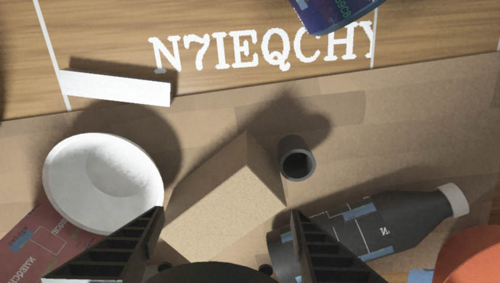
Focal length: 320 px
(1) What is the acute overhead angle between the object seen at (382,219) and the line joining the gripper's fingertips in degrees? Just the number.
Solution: 25
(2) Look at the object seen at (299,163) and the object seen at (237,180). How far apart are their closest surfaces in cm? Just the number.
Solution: 0.5
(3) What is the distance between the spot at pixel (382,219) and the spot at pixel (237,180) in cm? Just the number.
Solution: 13.9
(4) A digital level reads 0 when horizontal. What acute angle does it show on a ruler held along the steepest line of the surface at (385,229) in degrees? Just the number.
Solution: 32
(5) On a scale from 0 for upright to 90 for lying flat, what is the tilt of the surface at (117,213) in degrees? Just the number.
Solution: 32
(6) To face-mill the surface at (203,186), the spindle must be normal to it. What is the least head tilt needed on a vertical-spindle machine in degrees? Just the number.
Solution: 90
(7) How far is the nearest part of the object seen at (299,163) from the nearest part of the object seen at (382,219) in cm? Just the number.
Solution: 5.2
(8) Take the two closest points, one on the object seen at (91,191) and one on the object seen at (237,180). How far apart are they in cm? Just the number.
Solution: 0.4
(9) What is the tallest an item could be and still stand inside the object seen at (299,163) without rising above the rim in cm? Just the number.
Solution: 2.9
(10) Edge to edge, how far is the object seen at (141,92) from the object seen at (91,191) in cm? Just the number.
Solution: 2.8
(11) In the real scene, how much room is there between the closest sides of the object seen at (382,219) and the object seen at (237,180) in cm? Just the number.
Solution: 4.3
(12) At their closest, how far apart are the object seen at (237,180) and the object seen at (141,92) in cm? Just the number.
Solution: 6.2
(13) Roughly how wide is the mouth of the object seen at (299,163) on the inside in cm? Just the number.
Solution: 2.5
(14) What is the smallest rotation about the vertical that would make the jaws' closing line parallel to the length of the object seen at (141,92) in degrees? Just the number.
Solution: 6
